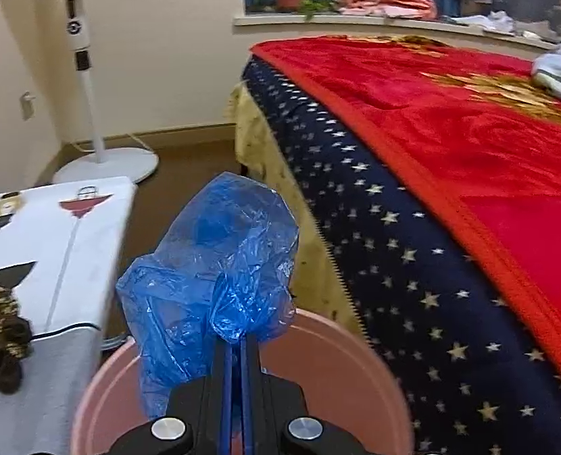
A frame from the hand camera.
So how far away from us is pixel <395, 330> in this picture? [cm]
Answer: It's roughly 28.5 centimetres from the lens.
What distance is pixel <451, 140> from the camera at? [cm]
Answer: 35.5 centimetres, roughly.
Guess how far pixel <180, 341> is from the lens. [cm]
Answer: 12.6 centimetres or so.
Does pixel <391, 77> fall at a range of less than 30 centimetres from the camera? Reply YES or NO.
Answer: NO
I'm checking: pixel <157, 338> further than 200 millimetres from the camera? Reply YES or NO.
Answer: NO
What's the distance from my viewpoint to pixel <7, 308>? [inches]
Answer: 12.5 inches from the camera.
